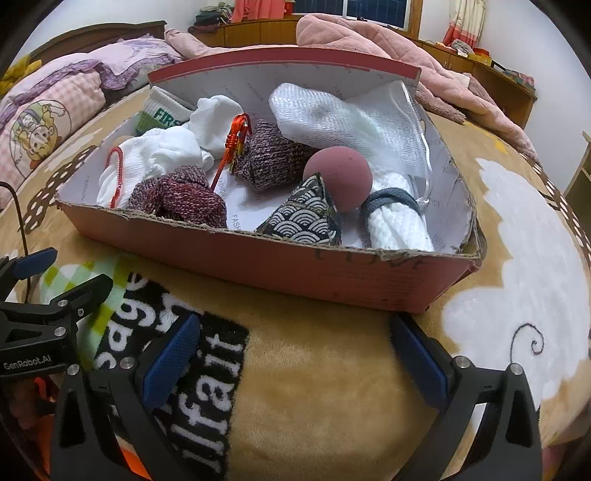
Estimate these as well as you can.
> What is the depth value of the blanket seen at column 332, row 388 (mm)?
89 millimetres.
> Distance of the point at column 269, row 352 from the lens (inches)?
3.9 inches.
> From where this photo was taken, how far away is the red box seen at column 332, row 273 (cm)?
8.5 centimetres.
